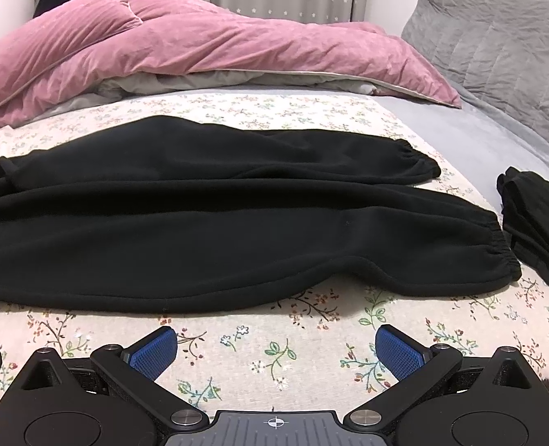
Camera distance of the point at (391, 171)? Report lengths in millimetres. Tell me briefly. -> I'd estimate 417 millimetres.
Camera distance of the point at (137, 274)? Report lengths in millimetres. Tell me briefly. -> I'd estimate 247 millimetres.
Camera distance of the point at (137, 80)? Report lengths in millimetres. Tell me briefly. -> I'd estimate 684 millimetres.
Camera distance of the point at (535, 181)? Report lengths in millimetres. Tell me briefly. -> I'd estimate 367 millimetres.
